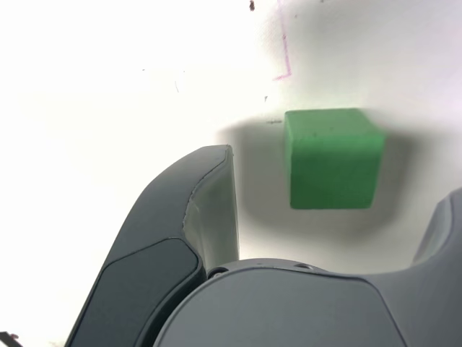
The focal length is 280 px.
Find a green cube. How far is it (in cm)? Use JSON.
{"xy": [332, 157], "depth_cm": 12.6}
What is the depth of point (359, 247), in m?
0.20
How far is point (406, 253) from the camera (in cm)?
20.0
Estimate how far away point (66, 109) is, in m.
0.17
